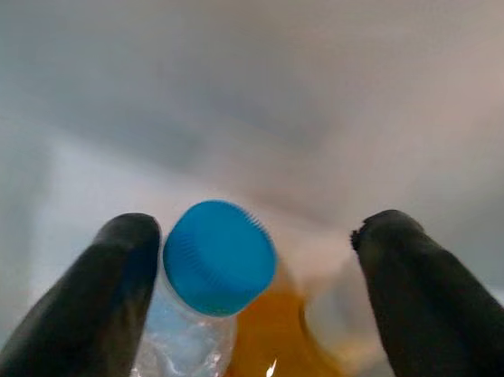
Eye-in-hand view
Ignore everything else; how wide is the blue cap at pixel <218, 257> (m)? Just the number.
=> 0.030
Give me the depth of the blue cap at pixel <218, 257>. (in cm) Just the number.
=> 9.2
